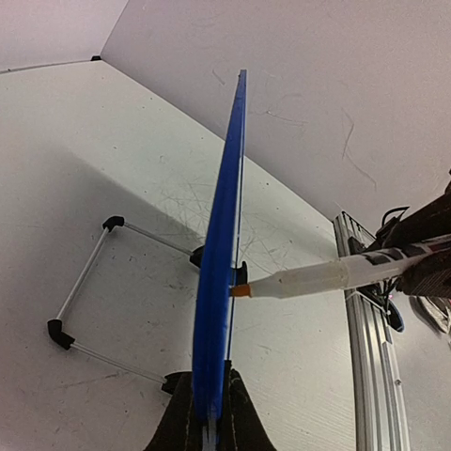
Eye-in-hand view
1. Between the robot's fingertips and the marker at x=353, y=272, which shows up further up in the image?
the marker at x=353, y=272
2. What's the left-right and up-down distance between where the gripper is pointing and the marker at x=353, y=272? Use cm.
right by 4.3, up by 3.4
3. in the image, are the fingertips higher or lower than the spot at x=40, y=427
higher
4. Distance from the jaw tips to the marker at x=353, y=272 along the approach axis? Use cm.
1.3
